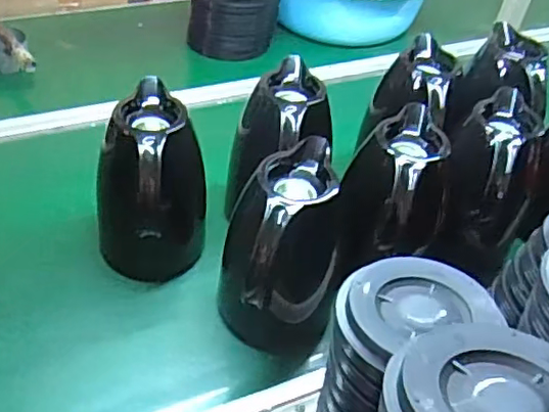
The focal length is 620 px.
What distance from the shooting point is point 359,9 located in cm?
122.3

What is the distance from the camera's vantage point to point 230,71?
4.086 ft

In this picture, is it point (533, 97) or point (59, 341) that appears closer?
point (59, 341)

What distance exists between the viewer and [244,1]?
109.7 centimetres

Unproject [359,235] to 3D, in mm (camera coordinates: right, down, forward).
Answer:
(93, 32, 698)

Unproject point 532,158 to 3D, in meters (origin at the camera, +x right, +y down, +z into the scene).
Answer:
(0.290, -0.054, 0.723)

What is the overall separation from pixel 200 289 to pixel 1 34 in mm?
574

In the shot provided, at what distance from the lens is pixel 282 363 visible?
684 mm

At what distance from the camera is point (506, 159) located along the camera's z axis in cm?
67.6

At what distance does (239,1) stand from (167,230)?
0.562 meters

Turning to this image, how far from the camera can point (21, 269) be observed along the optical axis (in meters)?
0.689

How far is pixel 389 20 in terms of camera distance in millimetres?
1233

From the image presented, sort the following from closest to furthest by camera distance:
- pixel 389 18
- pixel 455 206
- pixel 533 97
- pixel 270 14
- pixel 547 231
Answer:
pixel 547 231 < pixel 455 206 < pixel 533 97 < pixel 270 14 < pixel 389 18

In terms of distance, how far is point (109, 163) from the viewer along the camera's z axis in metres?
0.661

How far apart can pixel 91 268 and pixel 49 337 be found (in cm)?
9.5

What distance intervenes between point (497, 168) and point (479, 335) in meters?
0.342

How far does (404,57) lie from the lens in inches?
31.80

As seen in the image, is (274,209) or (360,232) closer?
(274,209)

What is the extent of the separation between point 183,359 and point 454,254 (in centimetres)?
33.2

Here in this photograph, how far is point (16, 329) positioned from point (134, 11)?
72.9cm

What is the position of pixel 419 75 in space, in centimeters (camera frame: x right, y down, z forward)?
(18.2, -16.6, 79.4)

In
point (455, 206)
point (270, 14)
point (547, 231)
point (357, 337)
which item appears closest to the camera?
point (357, 337)

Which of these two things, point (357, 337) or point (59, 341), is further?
point (59, 341)
